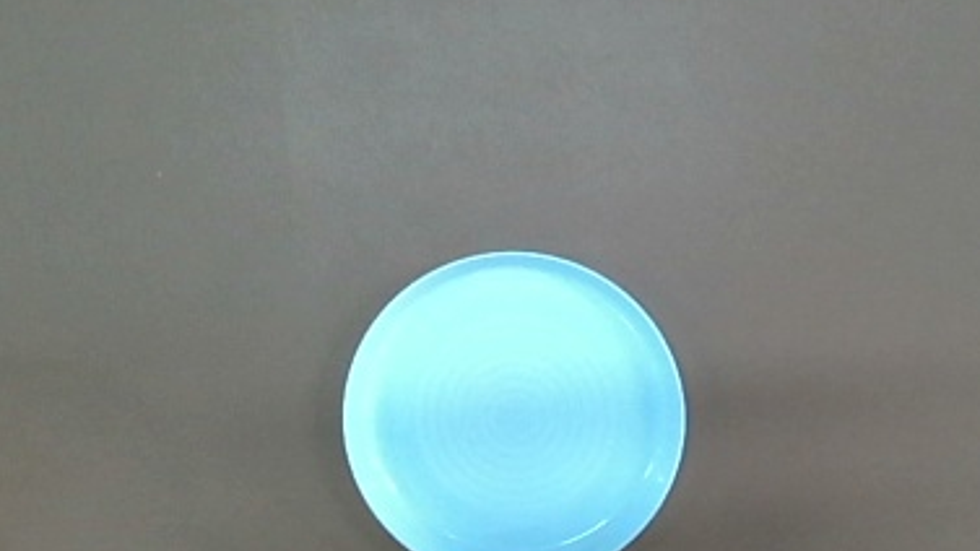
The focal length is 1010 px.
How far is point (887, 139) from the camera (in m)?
0.541
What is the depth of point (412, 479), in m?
0.560
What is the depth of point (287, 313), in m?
0.543
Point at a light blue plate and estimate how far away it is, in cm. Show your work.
Position in the image: (513, 396)
Edge pixels: (344, 418), (684, 418)
Apparent span = 684 - 344 = 340 px
Real span: about 18.4 cm
Distance from the camera = focal length * real span / apparent span = 1010 * 18.4 / 340 = 54.7 cm
